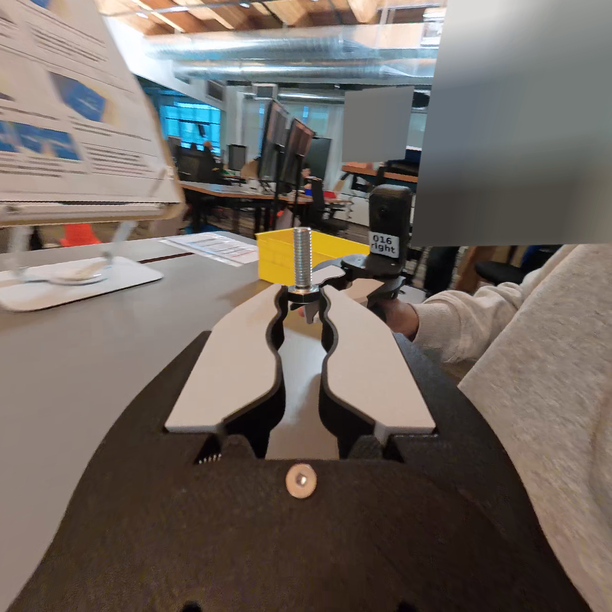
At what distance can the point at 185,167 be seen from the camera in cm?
324.9

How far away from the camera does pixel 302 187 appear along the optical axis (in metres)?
4.203

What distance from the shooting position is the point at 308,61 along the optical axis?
15.018 feet

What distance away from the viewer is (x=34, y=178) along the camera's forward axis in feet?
1.043

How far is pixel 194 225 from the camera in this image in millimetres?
2536

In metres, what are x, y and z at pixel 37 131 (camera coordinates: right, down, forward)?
(-0.339, -0.220, 0.325)

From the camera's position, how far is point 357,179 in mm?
1950

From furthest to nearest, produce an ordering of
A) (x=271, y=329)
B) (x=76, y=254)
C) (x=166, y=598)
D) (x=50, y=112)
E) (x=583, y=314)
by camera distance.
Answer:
(x=76, y=254) → (x=50, y=112) → (x=583, y=314) → (x=271, y=329) → (x=166, y=598)

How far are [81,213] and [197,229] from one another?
2419 mm

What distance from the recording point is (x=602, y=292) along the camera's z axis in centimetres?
21.0

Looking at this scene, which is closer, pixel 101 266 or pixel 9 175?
pixel 9 175

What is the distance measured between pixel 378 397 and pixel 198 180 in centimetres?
387.8

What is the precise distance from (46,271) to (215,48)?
6.265m

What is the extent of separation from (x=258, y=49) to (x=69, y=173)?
229.46 inches

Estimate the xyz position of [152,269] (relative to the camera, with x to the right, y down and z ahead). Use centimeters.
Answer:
(-33.2, -7.9, 55.5)

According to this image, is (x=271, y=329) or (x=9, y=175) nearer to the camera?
(x=271, y=329)

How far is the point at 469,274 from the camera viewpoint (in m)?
2.477
